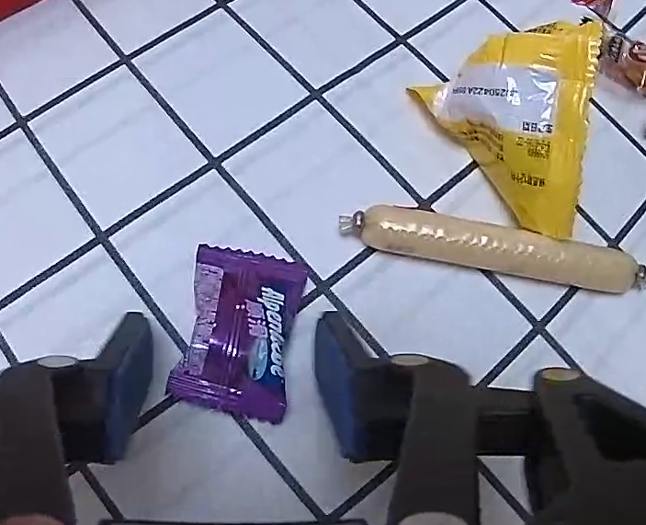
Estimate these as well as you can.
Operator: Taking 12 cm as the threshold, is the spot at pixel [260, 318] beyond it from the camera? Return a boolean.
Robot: True
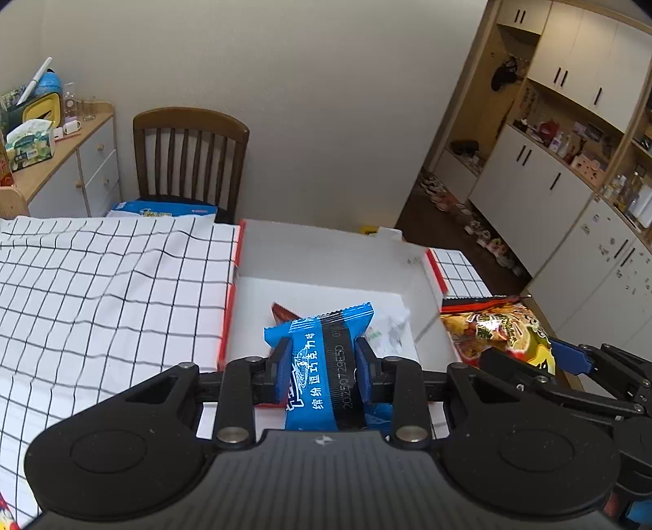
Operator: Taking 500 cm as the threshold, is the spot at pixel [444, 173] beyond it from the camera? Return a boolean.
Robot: False
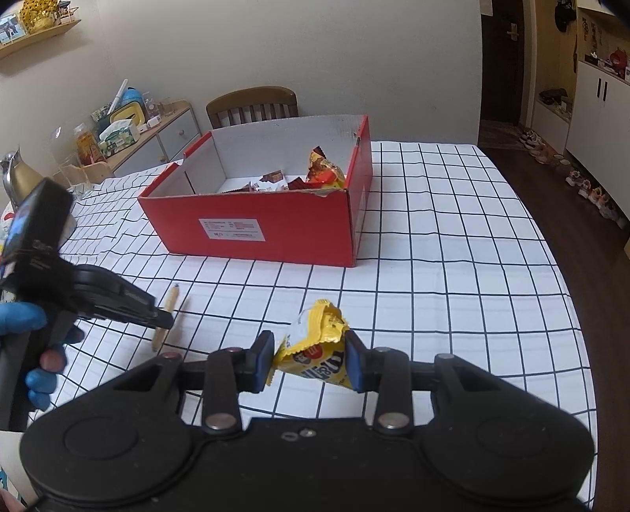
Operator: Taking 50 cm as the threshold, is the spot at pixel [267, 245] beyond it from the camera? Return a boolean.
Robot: False
